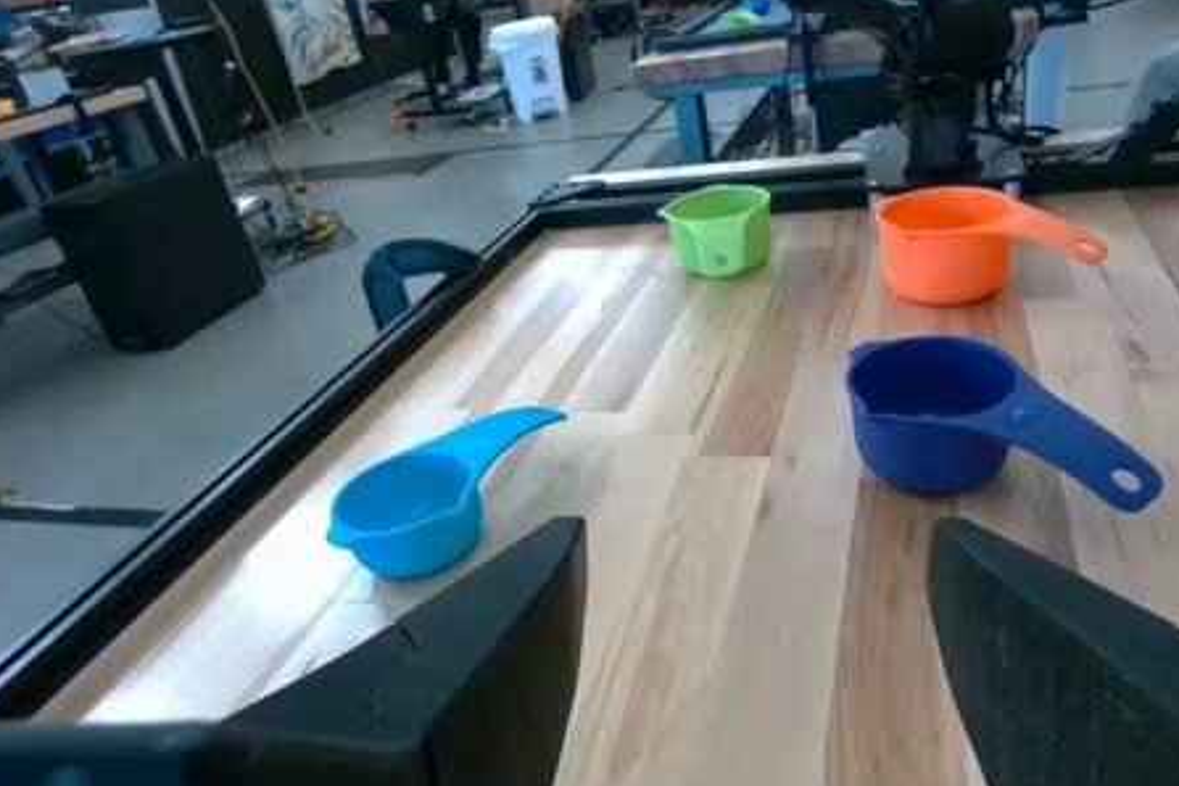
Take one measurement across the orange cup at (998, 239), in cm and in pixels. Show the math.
Physical size ≈ 12.1 cm
Edge pixels: (883, 252), (1087, 230)
Size in the image = √((1087 - 883)² + (252 - 230)²) = 205 px
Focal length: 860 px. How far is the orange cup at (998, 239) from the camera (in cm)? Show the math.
Distance = focal length · physical size / size in the image = 860 · 12.1 / 205 = 50.8 cm
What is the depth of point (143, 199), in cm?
308.1
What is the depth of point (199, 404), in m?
2.697
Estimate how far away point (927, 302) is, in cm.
55.3
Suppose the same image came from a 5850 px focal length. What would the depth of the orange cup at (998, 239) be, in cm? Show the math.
Distance = focal length · physical size / size in the image = 5850 · 12.1 / 205 = 345.3 cm
